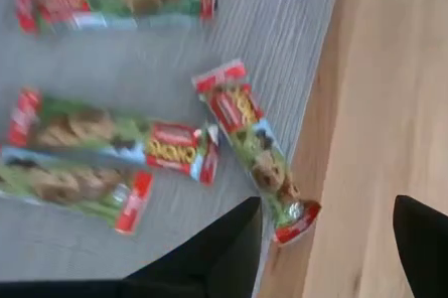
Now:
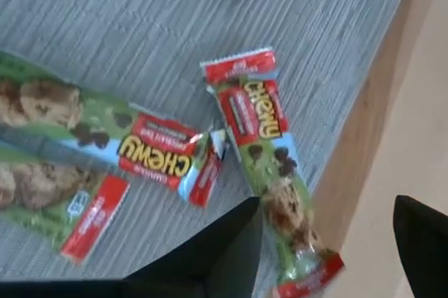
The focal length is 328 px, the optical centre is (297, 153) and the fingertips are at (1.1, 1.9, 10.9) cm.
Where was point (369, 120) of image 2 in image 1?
[325, 104]
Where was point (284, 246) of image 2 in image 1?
[274, 198]
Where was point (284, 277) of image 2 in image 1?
[278, 223]
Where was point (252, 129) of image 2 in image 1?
[236, 120]
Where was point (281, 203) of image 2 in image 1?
[266, 168]
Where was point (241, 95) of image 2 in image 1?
[224, 98]
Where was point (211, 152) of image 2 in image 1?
[210, 142]
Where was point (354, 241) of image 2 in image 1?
[329, 191]
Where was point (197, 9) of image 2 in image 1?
[182, 43]
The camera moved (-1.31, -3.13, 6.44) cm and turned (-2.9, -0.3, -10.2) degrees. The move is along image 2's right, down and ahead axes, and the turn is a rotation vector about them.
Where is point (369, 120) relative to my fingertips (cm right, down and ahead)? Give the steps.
In image 1: (325, 104)
Lens distortion: small
Without the rotation = (325, 104) rotated by (2.9, 0.3, 10.2) degrees = (337, 93)
Disparity in x = 337 - 369 = -32 px
Pixels from centre = 337 - 297 = 40 px
Depth = (focal length × move right - pixels from centre × move ahead) / disparity = (328 × (-1.31) - 40 × 6.44) / (-32) = (-429.68 - 257.6) / (-32) = -687.28 / (-32) = 21.5 cm
Right of the camera = (x - centre x) × depth / focal length = (369 - 297) × 21.5 / 328 = 4.7 cm
Down from the camera = (y - centre y) × depth / focal length = (120 - 153) × 21.5 / 328 = -2.2 cm
Offset = (right, down, depth) - fingertips = (4.7, -2.2, 21.5) - (1.1, 1.9, 10.9) = (3.6, -4.1, 10.6) cm
Is that point where the fingertips would close? no
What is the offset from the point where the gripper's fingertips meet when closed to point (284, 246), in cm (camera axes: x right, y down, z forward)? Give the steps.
In image 1: (274, 198)
Lens distortion: small
Without the rotation = (274, 198) rotated by (2.9, 0.3, 10.2) degrees = (270, 177)
Disparity in y = 177 - 246 = -69 px
Pixels from centre = 177 - 153 = 24 px
Depth = (focal length × move down - pixels from centre × move ahead) / disparity = (328 × (-3.13) - 24 × 6.44) / (-69) = (-1026.64 - 154.56) / (-69) = -1181.2 / (-69) = 17.1 cm
Right of the camera = (x - centre x) × depth / focal length = (284 - 297) × 17.1 / 328 = -0.7 cm
Down from the camera = (y - centre y) × depth / focal length = (246 - 153) × 17.1 / 328 = 4.8 cm
Offset = (right, down, depth) - fingertips = (-0.7, 4.8, 17.1) - (1.1, 1.9, 10.9) = (-1.8, 2.9, 6.2) cm
Is that point where the fingertips would close? no
